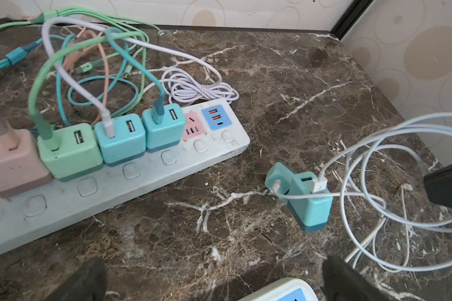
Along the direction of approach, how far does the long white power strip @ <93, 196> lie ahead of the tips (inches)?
About 4.0 inches
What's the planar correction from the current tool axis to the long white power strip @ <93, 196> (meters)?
0.115 meters to the left, then 0.047 meters down
